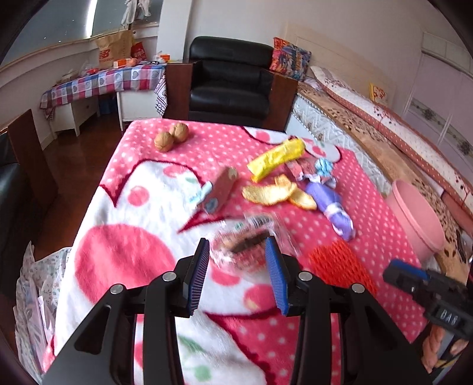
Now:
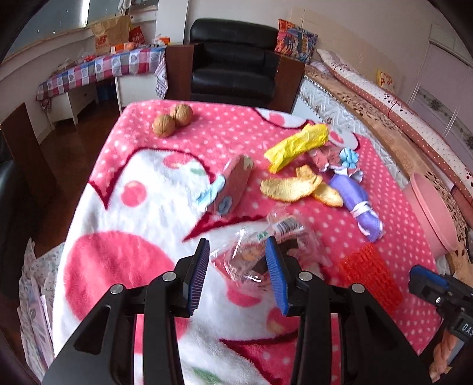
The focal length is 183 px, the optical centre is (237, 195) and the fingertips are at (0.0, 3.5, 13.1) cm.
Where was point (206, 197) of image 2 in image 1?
[196, 198]
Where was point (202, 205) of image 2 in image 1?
[192, 204]
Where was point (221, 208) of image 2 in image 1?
[208, 206]
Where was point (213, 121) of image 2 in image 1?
[206, 138]
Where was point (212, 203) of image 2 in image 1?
[201, 203]
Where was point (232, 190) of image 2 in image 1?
[218, 193]
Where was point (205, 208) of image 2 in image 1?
[195, 206]
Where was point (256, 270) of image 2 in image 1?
[234, 252]
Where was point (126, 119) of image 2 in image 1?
[131, 134]
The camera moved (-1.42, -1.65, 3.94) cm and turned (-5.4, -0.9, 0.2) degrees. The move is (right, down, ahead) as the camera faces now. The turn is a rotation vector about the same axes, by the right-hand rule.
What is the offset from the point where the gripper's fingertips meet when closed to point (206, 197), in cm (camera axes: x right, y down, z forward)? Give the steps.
Match in image 1: (196, 198)
Lens distortion: small
With the camera's turn undone = (196, 198) rotated by (5.4, 0.9, -0.2) degrees = (199, 181)
Parallax in y = 181 − 197 = -16 px
Pixels from centre = 181 − 195 = -14 px
Depth = (focal length × move down − pixels from centre × move ahead) ÷ parallax = (183 × (-1.65) − (-14) × 3.94) ÷ (-16) = (-301.95 − (-55.16)) ÷ (-16) = -246.79 ÷ (-16) = 15.4 cm
Right of the camera = (x − centre x) × depth ÷ focal length = (206 − 237) × 15.4 ÷ 183 = -2.6 cm
Down from the camera = (y − centre y) × depth ÷ focal length = (197 − 195) × 15.4 ÷ 183 = 0.2 cm
From the fingertips = (right, down, depth) − fingertips = (-2.6, 0.2, 15.4) − (0.0, 3.5, 13.1) = (-2.6, -3.3, 2.3) cm
Between the fingers? no
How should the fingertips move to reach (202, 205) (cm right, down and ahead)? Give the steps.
Match in image 1: (192, 204)
Lens distortion: small
With the camera's turn undone = (192, 204) rotated by (5.4, 0.9, -0.2) degrees = (195, 187)
Parallax in y = 187 − 205 = -18 px
Pixels from centre = 187 − 195 = -8 px
Depth = (focal length × move down − pixels from centre × move ahead) ÷ parallax = (183 × (-1.65) − (-8) × 3.94) ÷ (-18) = (-301.95 − (-31.52)) ÷ (-18) = -270.43 ÷ (-18) = 15.0 cm
Right of the camera = (x − centre x) × depth ÷ focal length = (202 − 237) × 15.0 ÷ 183 = -2.9 cm
Down from the camera = (y − centre y) × depth ÷ focal length = (205 − 195) × 15.0 ÷ 183 = 0.8 cm
From the fingertips = (right, down, depth) − fingertips = (-2.9, 0.8, 15.0) − (0.0, 3.5, 13.1) = (-2.9, -2.7, 1.9) cm
Between the fingers? no
